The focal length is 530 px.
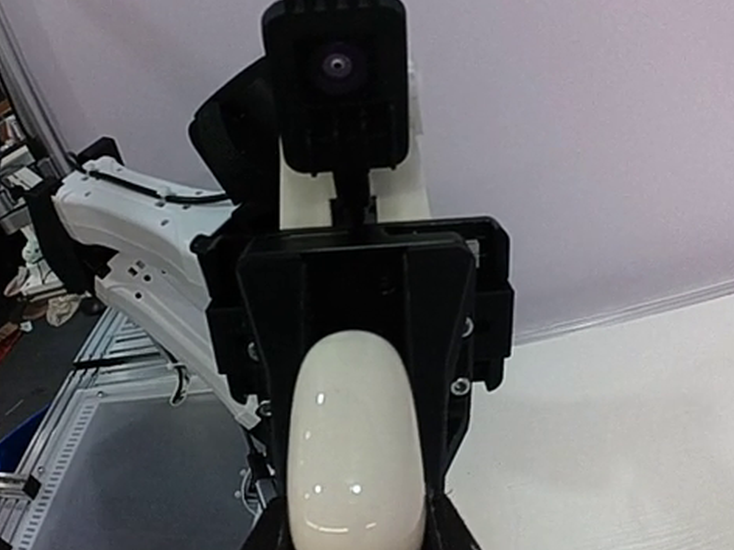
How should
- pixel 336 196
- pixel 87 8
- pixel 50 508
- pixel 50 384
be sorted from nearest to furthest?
pixel 336 196 < pixel 87 8 < pixel 50 508 < pixel 50 384

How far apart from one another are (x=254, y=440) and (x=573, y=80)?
1.561ft

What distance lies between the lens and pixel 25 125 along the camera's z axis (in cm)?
51.9

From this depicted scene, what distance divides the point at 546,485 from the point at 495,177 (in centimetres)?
32.4

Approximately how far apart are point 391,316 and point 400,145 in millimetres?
52

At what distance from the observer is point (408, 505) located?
7.2 centimetres

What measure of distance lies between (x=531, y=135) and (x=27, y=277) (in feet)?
3.964

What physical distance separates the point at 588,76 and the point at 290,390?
1.615 ft

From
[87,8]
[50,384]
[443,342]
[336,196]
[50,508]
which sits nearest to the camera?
[443,342]

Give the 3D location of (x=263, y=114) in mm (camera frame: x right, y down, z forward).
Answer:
(-45, -69, 219)

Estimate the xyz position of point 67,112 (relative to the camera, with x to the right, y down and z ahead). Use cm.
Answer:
(-35.2, -18.8, 53.5)

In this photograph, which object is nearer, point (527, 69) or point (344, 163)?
point (344, 163)

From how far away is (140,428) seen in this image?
0.695m

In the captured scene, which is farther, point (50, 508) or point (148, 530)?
point (50, 508)

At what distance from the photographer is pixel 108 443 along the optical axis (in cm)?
68.6

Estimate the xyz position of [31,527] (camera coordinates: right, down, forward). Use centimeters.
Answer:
(-46.0, 35.9, 57.9)

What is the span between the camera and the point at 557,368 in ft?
1.875

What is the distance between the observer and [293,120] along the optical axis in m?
0.136

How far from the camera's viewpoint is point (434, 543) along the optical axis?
0.076 m

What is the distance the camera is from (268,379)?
12.6 centimetres

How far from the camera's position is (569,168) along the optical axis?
1.790ft

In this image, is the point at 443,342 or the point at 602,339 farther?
the point at 602,339

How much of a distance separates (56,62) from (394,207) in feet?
1.738
